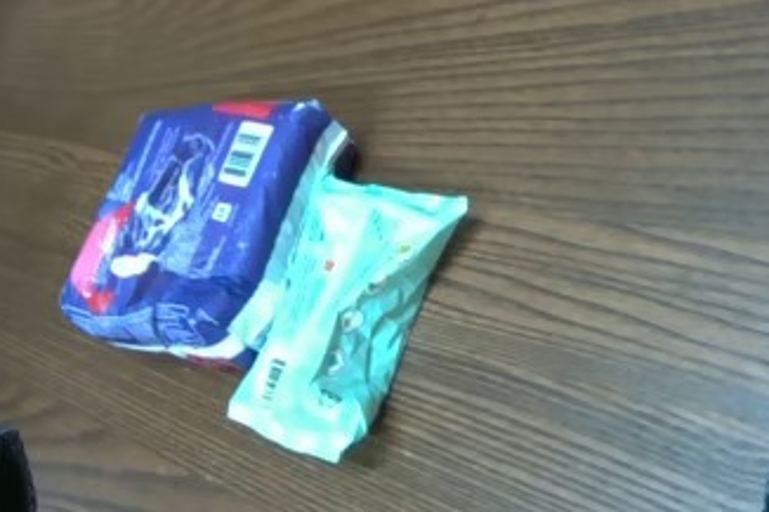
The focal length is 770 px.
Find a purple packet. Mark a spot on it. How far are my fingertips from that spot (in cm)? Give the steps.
Where the fingertips would meet: at (392, 470), depth: about 9.5 cm
Purple packet: at (178, 272), depth: about 35.3 cm
Forward = object depth - fingertip depth = 35.3 - 9.5 = 25.8 cm
Right of the fingertips: about -9.9 cm
Down from the fingertips: about 0.3 cm
Total distance = sqrt(forward^2 + right^2 + down^2) = sqrt(25.8^2 + (-9.9)^2 + 0.3^2) = 27.6 cm
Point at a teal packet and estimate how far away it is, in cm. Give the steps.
Location: (378, 230)
Edges: (285, 444), (395, 190)
Size in pixels = sqrt((395 - 285)^2 + (444 - 190)^2) = 277 px
Physical size: about 12.1 cm
Depth = focal length * physical size / size in pixels = 770 * 12.1 / 277 = 33.6 cm
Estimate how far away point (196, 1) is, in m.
0.539
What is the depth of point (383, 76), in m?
0.420
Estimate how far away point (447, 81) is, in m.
0.396
